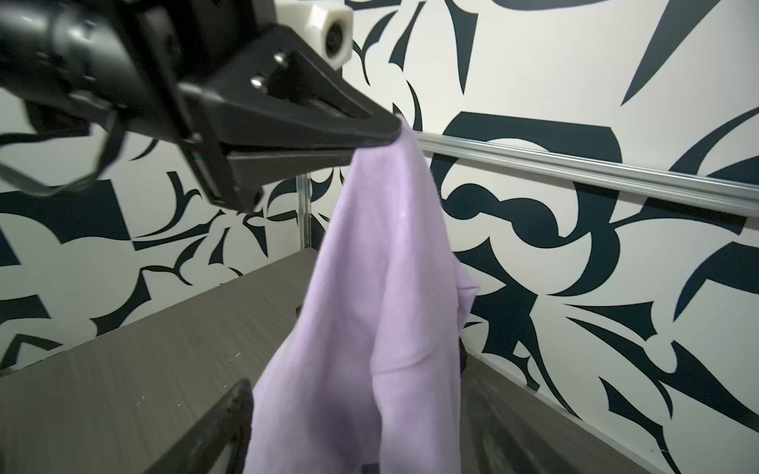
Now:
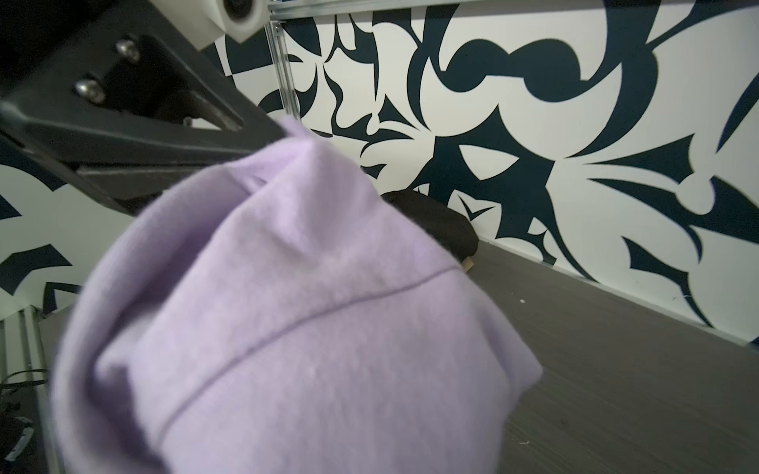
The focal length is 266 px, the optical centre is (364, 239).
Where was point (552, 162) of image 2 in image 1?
[535, 296]
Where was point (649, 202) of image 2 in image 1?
[621, 351]
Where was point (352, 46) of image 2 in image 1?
hidden
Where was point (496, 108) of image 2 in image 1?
[487, 239]
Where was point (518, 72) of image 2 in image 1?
[506, 216]
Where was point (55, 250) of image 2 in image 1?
[40, 301]
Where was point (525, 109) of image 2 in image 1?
[513, 247]
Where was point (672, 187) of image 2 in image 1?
[640, 342]
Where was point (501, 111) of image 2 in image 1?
[492, 243]
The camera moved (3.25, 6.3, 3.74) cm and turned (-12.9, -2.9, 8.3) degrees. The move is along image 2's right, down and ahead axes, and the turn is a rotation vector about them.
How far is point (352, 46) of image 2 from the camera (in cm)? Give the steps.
Same point in image 1: hidden, so can't triangulate
Estimated depth ≈ 60.7 cm
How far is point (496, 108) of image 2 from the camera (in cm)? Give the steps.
Same point in image 1: (487, 239)
Lens distortion: small, but non-square pixels can throw off triangulation
Estimated depth ≈ 48.3 cm
